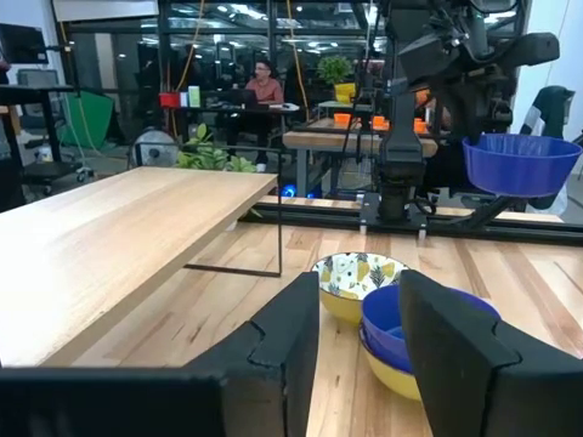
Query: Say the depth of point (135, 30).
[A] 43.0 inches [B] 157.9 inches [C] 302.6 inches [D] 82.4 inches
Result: [B] 157.9 inches
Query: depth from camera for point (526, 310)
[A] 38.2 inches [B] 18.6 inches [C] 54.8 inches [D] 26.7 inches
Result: [B] 18.6 inches
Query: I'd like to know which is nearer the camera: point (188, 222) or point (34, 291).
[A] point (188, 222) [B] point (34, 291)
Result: [B] point (34, 291)
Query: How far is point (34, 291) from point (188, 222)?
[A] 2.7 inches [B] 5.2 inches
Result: [B] 5.2 inches
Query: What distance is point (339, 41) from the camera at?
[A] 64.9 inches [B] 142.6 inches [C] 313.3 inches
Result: [B] 142.6 inches
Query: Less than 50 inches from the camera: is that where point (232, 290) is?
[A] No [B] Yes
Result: [B] Yes
